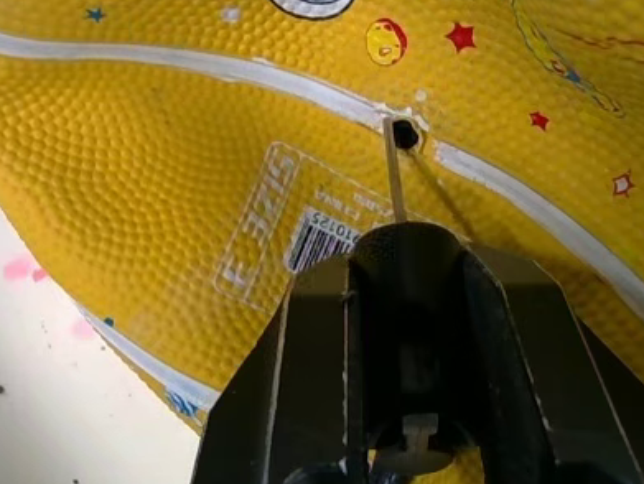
Checking: how far is the dented ball located at column 508, row 88 from the spot at pixel column 17, row 28? (Use 'null' if it's out of view.) -> Around 0.086 m.
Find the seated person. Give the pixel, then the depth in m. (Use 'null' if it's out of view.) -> null
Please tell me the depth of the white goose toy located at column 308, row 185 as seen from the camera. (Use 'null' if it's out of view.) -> null
